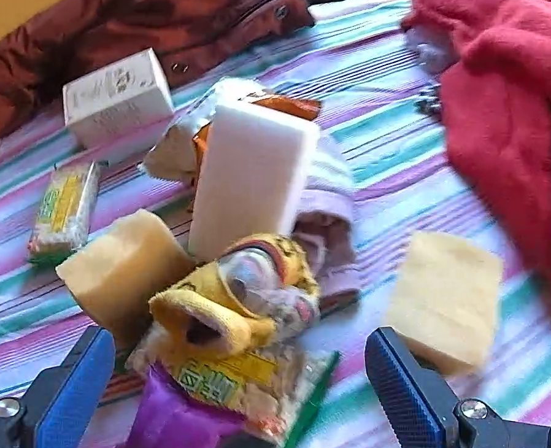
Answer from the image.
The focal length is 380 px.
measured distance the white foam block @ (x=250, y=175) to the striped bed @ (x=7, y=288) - 0.228 meters
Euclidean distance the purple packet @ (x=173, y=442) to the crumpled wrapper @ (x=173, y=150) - 0.185 meters
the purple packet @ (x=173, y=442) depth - 0.146 meters
